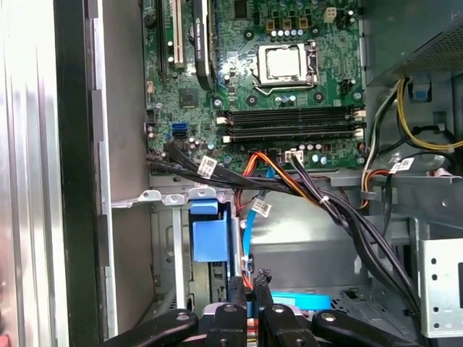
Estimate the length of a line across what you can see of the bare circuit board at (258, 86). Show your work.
Physical span ≈ 24.3 cm
Edge pixels: (146, 86), (362, 86)
Apparent span = 362 - 146 = 216 px
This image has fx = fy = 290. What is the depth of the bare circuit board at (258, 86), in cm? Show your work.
Distance = focal length * physical span / apparent span = 290 * 24.3 / 216 = 32.6 cm
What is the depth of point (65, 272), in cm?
16.8
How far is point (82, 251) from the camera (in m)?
0.167
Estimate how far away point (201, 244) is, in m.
0.183
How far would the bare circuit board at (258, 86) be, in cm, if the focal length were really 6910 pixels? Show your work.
Distance = focal length * physical span / apparent span = 6910 * 24.3 / 216 = 777.4 cm
